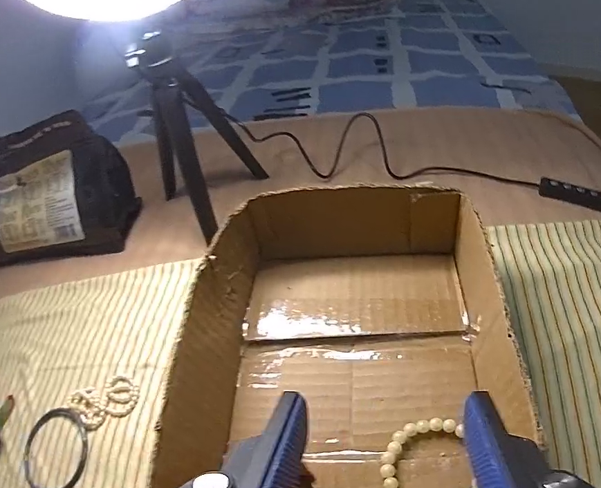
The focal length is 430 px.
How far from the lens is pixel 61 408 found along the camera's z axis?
282mm

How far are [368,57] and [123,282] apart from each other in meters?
0.613

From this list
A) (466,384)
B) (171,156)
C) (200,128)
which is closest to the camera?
(466,384)

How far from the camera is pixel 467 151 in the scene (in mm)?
432

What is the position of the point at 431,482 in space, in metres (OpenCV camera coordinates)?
(0.066, 0.127, 0.193)

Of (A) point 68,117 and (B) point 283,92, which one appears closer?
(A) point 68,117

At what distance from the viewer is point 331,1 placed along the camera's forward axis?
0.956 meters

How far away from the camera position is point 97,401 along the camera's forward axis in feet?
0.920

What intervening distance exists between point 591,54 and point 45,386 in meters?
1.855

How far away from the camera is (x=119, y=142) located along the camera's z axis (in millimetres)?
648

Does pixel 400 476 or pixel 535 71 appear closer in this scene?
pixel 400 476

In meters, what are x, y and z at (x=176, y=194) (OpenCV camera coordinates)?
(-0.143, -0.058, 0.472)

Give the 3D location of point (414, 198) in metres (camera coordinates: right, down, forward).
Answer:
(0.079, -0.033, 0.290)

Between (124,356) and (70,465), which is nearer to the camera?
(70,465)

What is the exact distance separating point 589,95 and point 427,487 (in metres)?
1.554

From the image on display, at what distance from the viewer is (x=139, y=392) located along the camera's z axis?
28.3 centimetres

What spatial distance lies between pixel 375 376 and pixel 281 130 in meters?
0.370

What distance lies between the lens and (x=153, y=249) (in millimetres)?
405

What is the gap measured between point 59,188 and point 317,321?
31.6 centimetres

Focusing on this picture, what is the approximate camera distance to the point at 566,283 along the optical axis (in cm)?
27.1

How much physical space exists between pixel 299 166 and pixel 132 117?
0.446 metres

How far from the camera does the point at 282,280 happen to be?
323mm

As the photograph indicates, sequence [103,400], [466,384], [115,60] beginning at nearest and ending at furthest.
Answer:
1. [466,384]
2. [103,400]
3. [115,60]
